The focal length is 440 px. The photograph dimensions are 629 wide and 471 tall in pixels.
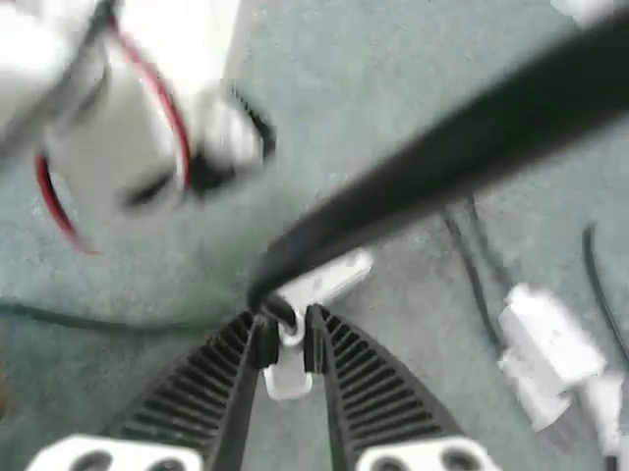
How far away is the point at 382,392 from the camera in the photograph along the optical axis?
0.092 metres

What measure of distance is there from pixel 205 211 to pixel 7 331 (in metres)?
0.106

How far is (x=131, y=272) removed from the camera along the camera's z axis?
0.729ft

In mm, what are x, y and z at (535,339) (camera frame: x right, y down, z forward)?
(113, 55, 238)

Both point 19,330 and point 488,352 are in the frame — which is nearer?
point 19,330

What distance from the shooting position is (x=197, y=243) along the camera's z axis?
0.236 meters

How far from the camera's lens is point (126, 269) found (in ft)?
0.729

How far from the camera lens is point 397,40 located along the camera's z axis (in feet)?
1.101

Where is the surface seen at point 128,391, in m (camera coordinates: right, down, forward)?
(-0.089, 0.070, 0.201)

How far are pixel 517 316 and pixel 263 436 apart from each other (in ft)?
0.490

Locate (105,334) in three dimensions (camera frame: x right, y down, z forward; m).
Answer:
(-0.102, 0.046, 0.208)

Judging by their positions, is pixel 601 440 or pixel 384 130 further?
pixel 384 130

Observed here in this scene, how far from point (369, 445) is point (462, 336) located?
182 mm

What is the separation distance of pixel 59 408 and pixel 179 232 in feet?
0.316

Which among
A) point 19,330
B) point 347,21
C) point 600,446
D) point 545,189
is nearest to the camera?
point 19,330

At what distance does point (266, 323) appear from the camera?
11.1 cm

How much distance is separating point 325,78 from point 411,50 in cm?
7.8

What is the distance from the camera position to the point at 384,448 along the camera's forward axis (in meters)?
0.077

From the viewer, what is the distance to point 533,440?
0.762ft

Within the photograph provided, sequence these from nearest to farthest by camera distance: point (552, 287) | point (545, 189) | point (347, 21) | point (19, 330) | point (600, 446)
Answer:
point (19, 330) < point (600, 446) < point (552, 287) < point (545, 189) < point (347, 21)

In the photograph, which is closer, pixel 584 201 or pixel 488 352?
pixel 488 352

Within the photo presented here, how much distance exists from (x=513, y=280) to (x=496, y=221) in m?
0.040

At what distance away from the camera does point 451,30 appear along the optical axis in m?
0.354
